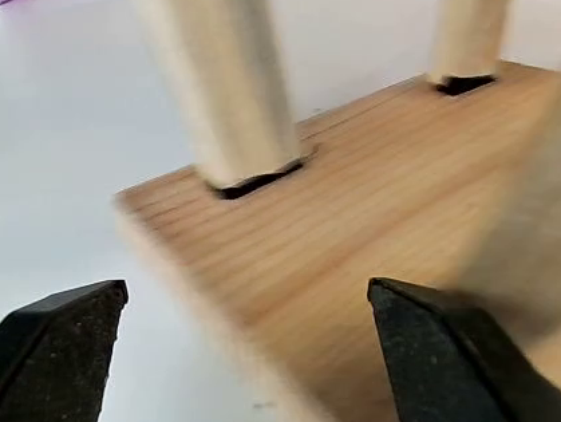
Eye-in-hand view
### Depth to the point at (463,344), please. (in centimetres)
The camera is 6.4 centimetres from the point at (463,344).

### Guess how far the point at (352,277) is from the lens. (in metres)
Maybe 0.134 metres.

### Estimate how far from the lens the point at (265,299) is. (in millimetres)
It's about 130 millimetres away.

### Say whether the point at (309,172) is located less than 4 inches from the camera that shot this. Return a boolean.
False

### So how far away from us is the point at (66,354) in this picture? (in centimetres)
Depth: 6.6 centimetres.

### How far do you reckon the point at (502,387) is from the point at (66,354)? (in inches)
Estimated: 2.7 inches.

